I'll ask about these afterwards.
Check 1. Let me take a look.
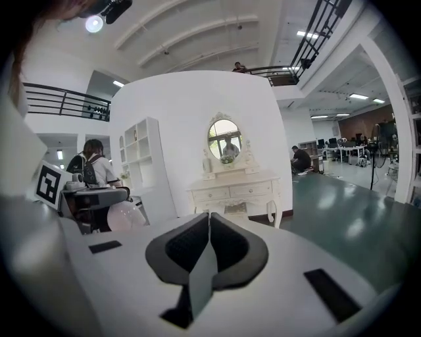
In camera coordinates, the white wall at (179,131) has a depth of 143cm.
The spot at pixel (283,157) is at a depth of 111cm.
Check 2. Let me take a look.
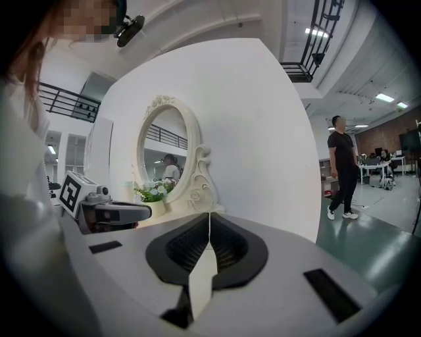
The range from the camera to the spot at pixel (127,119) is 76cm.
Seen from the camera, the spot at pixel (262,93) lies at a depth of 39cm.
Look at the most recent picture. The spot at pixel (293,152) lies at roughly 35cm from the camera.
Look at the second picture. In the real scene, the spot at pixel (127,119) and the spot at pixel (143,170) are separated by 62cm, point to point.
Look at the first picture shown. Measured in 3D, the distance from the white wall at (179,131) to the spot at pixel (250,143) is 105cm.
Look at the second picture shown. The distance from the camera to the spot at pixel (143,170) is 62cm.
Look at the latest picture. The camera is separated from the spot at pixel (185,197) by 47cm.
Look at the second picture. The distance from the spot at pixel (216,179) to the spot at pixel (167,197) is 28cm.
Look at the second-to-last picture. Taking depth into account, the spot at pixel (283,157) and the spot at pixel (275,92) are 247cm apart.
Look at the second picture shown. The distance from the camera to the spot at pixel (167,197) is 49cm.
